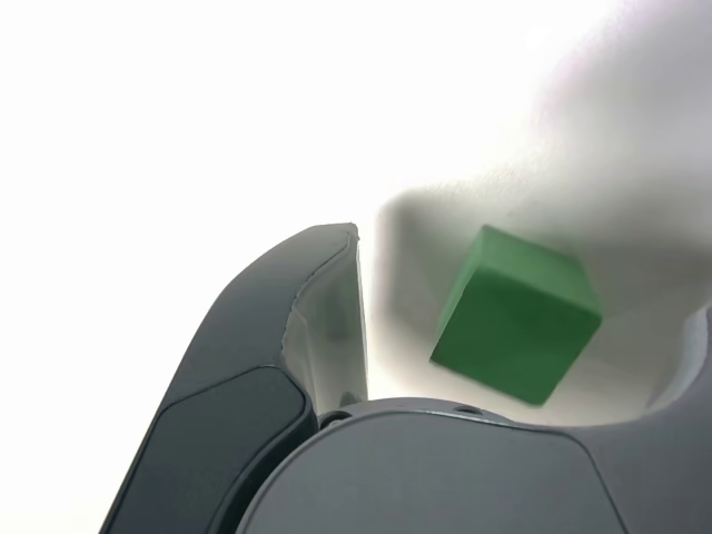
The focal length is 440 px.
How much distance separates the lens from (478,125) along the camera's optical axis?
5.57 inches

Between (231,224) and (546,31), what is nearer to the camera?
(546,31)

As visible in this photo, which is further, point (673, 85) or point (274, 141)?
point (274, 141)

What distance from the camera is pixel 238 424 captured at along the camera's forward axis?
6.7cm

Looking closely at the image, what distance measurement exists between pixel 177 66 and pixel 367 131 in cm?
7.8

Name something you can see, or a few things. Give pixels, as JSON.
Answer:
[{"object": "cube", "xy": [517, 313]}]

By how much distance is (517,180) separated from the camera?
0.14m

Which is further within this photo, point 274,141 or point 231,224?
point 231,224

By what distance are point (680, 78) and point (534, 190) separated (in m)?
0.05

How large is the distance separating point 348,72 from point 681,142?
10.6 centimetres

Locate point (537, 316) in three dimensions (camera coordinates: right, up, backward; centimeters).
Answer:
(5.3, -1.4, -12.4)

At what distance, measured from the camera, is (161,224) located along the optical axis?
0.653 ft

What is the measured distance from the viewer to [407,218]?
6.36 inches

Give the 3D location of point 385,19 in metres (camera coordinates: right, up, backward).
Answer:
(0.010, 0.079, -0.137)

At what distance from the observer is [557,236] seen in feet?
0.48

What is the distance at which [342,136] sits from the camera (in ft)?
0.53

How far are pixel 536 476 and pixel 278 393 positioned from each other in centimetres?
3.9

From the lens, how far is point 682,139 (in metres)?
0.13
